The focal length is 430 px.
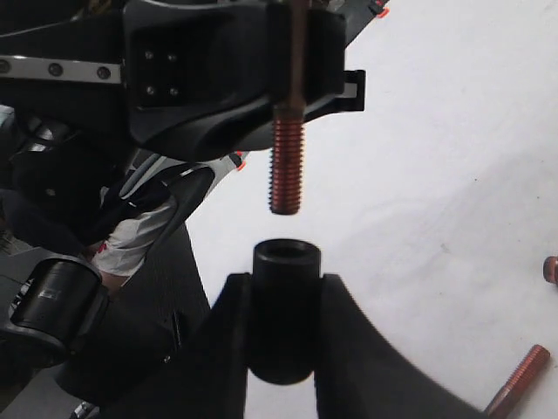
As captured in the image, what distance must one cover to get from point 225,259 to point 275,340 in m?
0.428

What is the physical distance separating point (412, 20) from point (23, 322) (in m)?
0.581

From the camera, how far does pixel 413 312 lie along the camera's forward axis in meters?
0.298

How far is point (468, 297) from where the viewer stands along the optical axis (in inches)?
10.92

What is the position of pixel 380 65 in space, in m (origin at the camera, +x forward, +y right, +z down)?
(0.575, 0.129, -0.167)

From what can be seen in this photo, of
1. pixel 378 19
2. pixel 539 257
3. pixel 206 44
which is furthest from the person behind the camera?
pixel 378 19

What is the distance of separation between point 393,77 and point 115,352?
436 millimetres

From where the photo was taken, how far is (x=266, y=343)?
0.108 metres

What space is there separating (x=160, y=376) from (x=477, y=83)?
1.361ft

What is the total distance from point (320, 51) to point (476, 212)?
0.248 metres

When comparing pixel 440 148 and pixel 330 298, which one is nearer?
pixel 330 298

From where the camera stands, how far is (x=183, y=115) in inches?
5.36

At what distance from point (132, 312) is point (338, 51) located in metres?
0.431

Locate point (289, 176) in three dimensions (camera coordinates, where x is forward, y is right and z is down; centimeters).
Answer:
(11.4, 0.1, -0.4)

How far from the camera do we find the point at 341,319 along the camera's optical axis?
0.096m

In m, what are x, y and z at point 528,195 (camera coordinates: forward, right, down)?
(0.295, 0.167, 0.003)

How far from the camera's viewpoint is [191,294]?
20.84 inches

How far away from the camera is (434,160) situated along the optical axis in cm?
38.2

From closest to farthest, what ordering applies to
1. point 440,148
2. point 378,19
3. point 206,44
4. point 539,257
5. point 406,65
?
point 206,44, point 539,257, point 440,148, point 406,65, point 378,19

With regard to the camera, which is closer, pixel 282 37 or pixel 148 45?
pixel 282 37

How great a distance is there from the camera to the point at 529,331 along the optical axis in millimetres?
239

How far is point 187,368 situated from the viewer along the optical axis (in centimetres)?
7.7
